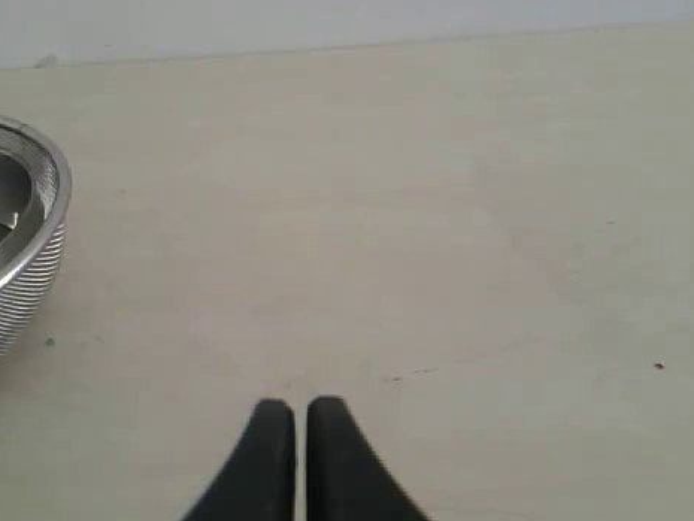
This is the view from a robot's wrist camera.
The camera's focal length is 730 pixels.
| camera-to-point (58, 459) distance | 30.0 cm |
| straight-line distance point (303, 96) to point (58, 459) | 36.4 cm |
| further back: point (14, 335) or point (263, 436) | point (14, 335) |
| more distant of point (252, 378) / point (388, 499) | point (252, 378) |
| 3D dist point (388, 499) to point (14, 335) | 27.7 cm |
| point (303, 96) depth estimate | 58.3 cm |
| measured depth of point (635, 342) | 35.2 cm |
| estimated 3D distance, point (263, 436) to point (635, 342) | 28.4 cm |
